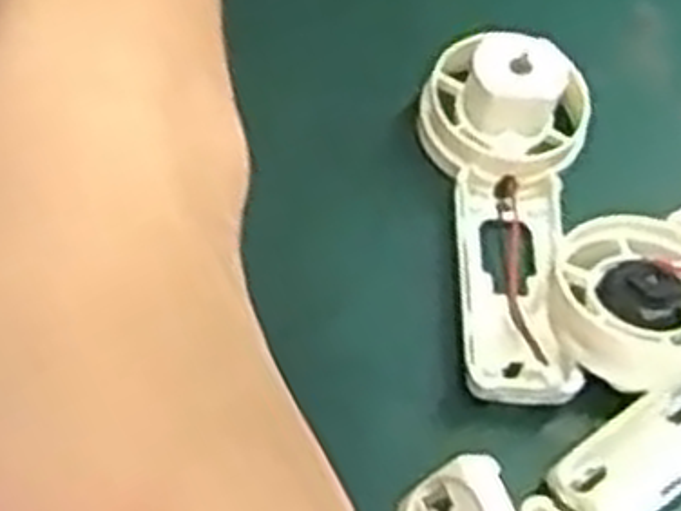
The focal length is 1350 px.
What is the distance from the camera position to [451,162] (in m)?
0.33

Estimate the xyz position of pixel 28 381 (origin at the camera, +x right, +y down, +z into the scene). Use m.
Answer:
(-0.038, 0.015, 0.162)

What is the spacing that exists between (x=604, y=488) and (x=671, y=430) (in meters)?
0.02

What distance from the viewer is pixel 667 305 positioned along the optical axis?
0.29 m

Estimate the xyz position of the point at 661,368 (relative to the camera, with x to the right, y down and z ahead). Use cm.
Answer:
(6.5, 2.3, 28.8)

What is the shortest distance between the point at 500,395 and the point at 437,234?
0.05 m

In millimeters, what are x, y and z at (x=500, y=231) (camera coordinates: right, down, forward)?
(37, -6, 322)

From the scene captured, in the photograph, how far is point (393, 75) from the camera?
0.36m

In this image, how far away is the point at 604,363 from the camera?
28.9 cm

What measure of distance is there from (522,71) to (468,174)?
2.7 cm

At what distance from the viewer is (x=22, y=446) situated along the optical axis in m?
0.16

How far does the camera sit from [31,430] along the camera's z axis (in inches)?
6.19

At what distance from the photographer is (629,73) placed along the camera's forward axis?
14.12 inches

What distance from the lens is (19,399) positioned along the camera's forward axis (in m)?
0.16

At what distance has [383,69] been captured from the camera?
35.6cm
